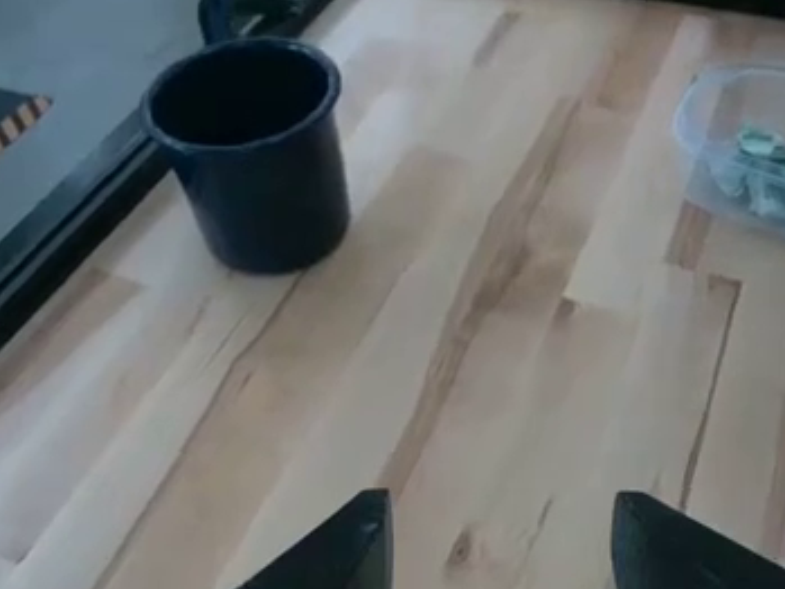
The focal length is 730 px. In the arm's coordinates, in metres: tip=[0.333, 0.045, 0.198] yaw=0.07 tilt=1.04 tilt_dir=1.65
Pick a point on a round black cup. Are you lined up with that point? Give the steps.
Round black cup: at (239, 104)
Going straight down, the gripper lands: below the image
Gap right in the image ≈ -0.127 m
Gap up in the image ≈ 0.339 m
Image right, in the arm's axes = (cos(yaw), sin(yaw)) = (cos(0.07), sin(0.07)) = (0.998, 0.070)
Image up, in the arm's axes = (-sin(yaw), cos(yaw)) = (-0.070, 0.998)
Move = gap right × image right + gap up × image up = -0.127 × (0.998, 0.070) + 0.339 × (-0.070, 0.998) = (-0.150, 0.329) m
Goal = tip + move = (0.333, 0.045) + (-0.150, 0.329) = (0.183, 0.374) m
Length of the move = √((-0.150)² + 0.329²) = 0.362 m
Lined up (within 0.02 m)? 0.362 ≥ 0.02, so no
